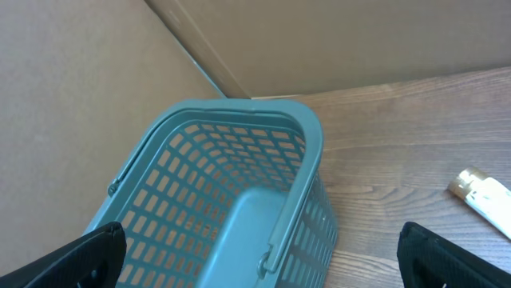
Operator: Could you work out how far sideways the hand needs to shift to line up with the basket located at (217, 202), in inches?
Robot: 3.1 left
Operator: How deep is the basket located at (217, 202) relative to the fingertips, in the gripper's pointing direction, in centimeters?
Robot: 35.1
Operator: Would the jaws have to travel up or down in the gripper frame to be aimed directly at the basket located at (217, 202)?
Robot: down
